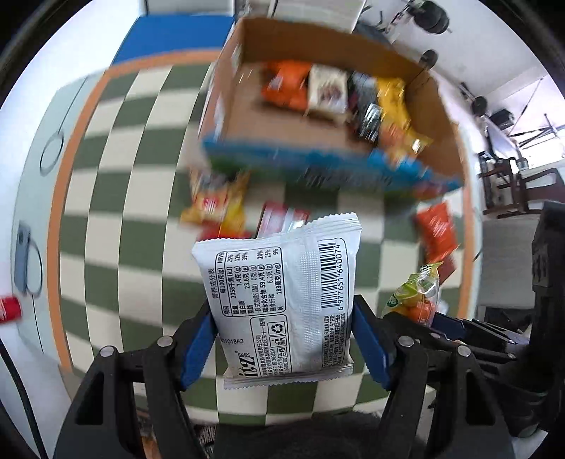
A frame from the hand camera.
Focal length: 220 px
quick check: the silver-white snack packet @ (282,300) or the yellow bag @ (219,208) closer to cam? silver-white snack packet
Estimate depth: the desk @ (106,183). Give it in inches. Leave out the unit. 9.7
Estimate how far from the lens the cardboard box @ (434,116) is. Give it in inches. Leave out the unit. 9.7
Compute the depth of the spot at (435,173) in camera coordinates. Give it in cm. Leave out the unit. 26.3
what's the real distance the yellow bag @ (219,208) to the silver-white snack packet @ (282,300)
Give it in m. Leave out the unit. 0.187
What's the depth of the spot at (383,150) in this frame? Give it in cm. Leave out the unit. 27.5
